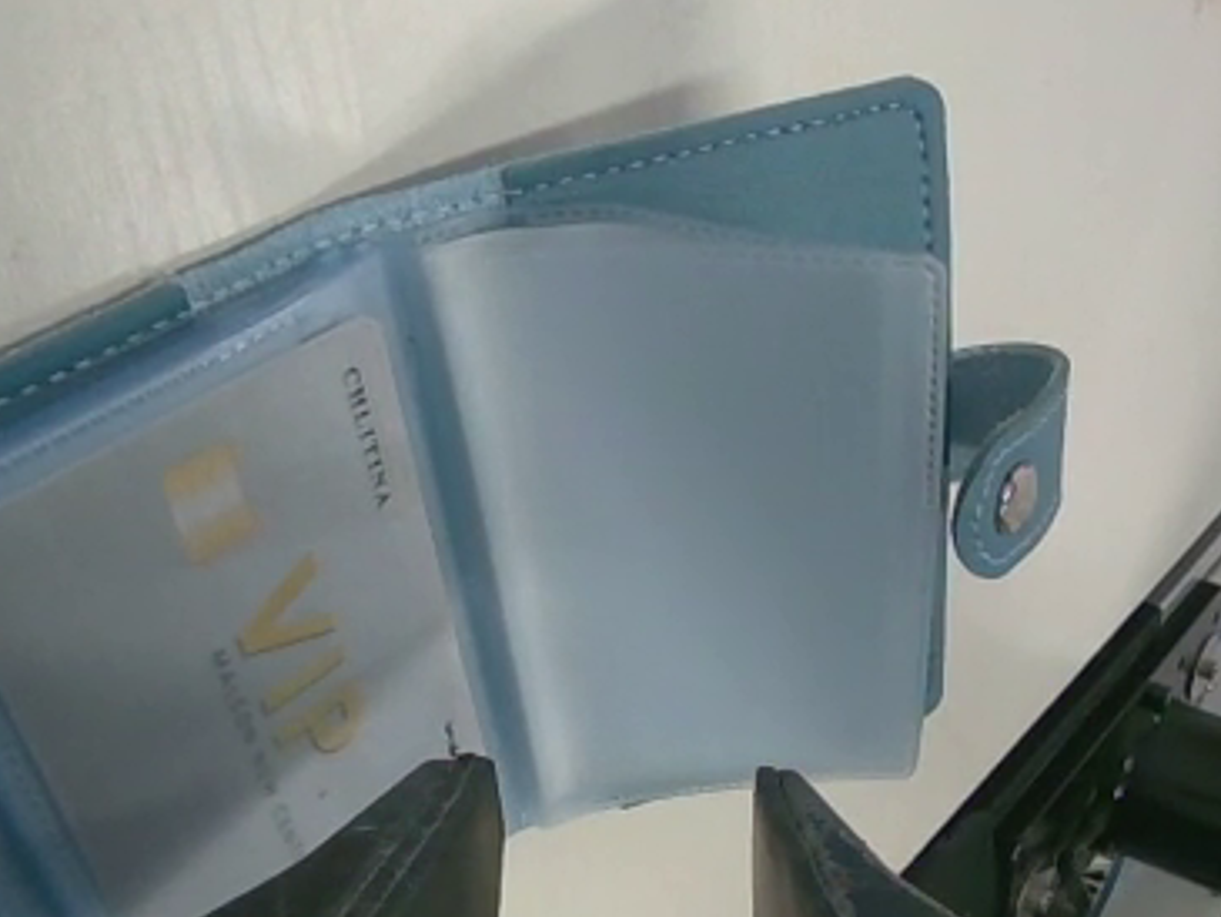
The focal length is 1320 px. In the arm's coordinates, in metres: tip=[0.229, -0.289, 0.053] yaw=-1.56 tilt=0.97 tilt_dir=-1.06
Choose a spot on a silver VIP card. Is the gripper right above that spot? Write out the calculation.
Silver VIP card: pixel (212, 660)
Where the gripper would land: (398, 674)
Gap right in the picture ≈ -0.026 m
Gap up in the picture ≈ 0.013 m
Picture right, in the arm's axes = (cos(yaw), sin(yaw)) = (cos(-1.56), sin(-1.56)) = (0.011, -1.000)
Picture up, in the arm's axes = (-sin(yaw), cos(yaw)) = (1.000, 0.011)
Move = gap right × picture right + gap up × picture up = -0.026 × (0.011, -1.000) + 0.013 × (1.000, 0.011) = (0.013, 0.026) m
New position = tip + move = (0.229, -0.289) + (0.013, 0.026) = (0.242, -0.263) m
Distance to move = √(0.013² + 0.026²) = 0.029 m
Lined up (within 0.02 m)? 0.029 ≥ 0.02, so no
